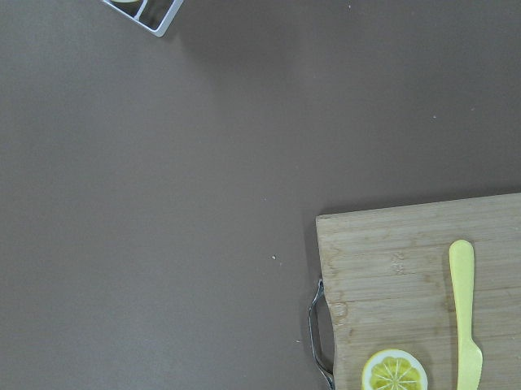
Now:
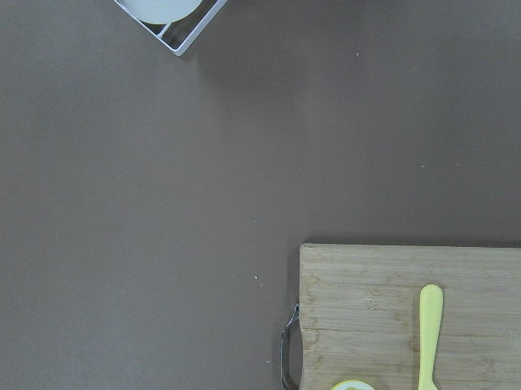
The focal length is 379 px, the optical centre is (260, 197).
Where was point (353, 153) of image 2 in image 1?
[359, 113]
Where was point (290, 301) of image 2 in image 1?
[312, 277]
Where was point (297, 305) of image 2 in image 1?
[320, 279]
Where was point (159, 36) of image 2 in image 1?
[136, 19]
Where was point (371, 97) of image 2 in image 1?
[370, 50]
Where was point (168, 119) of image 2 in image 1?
[159, 105]
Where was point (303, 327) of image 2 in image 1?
[330, 302]
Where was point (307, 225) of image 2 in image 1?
[320, 196]
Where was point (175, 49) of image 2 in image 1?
[155, 30]
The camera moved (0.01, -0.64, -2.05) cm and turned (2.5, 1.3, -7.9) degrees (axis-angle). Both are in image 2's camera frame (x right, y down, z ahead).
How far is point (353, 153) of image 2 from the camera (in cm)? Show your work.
In image 1: (359, 113)
Lens distortion: small
Without the rotation = (359, 113) rotated by (-2.5, -1.3, 7.9) degrees = (358, 144)
Shift in y = 144 - 153 = -9 px, too small to triangulate
Estimated depth: about 39.8 cm
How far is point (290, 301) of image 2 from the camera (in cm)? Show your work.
In image 1: (312, 277)
Lens distortion: small
Without the rotation = (312, 277) rotated by (-2.5, -1.3, 7.9) degrees = (291, 300)
Shift in x = 291 - 290 = 1 px, too small to triangulate
Estimated depth: about 40.3 cm
